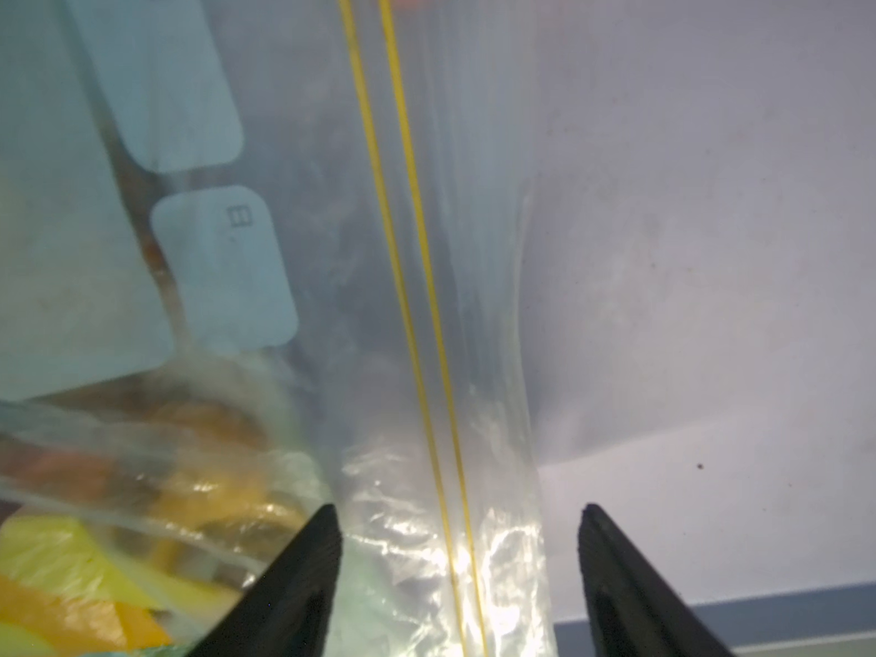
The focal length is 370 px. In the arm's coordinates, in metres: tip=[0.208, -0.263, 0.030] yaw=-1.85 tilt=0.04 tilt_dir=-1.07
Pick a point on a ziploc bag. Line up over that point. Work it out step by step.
Ziploc bag: pixel (214, 195)
Going straight down, the gripper lands at: (450, 463)
Gap right in the picture ≈ -0.050 m
Gap up in the picture ≈ 0.074 m
Picture right, in the arm's axes = (cos(yaw), sin(yaw)) = (cos(-1.85), sin(-1.85)) = (-0.276, -0.961)
Picture up, in the arm's axes = (-sin(yaw), cos(yaw)) = (0.961, -0.276)
Move = gap right × picture right + gap up × picture up = -0.050 × (-0.276, -0.961) + 0.074 × (0.961, -0.276) = (0.085, 0.028) m
New position = tip + move = (0.208, -0.263) + (0.085, 0.028) = (0.293, -0.235) m
Length of the move = √(0.085² + 0.028²) = 0.089 m
Lined up before moving (within 0.02 m)? 0.089 ≥ 0.02, so no
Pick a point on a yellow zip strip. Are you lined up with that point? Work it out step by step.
Yellow zip strip: pixel (421, 230)
Going straight down, the gripper lands at: (450, 463)
Gap right in the picture ≈ -0.006 m
Gap up in the picture ≈ 0.066 m
Picture right, in the arm's axes = (cos(yaw), sin(yaw)) = (cos(-1.85), sin(-1.85)) = (-0.276, -0.961)
Picture up, in the arm's axes = (-sin(yaw), cos(yaw)) = (0.961, -0.276)
Move = gap right × picture right + gap up × picture up = -0.006 × (-0.276, -0.961) + 0.066 × (0.961, -0.276) = (0.065, -0.012) m
New position = tip + move = (0.208, -0.263) + (0.065, -0.012) = (0.273, -0.275) m
Length of the move = √(0.065² + (-0.012)²) = 0.066 m
Lined up (within 0.02 m)? 0.066 ≥ 0.02, so no
